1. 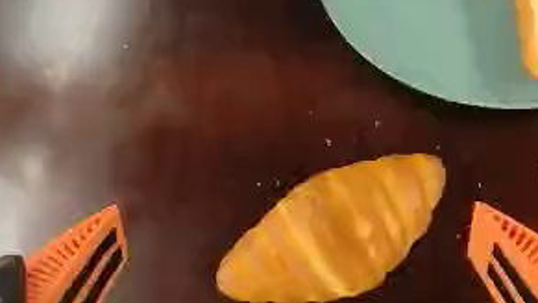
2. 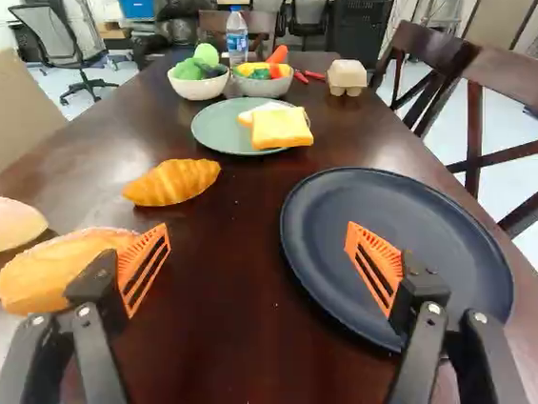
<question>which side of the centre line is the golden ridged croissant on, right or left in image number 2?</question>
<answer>left</answer>
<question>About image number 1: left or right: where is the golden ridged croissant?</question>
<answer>right</answer>
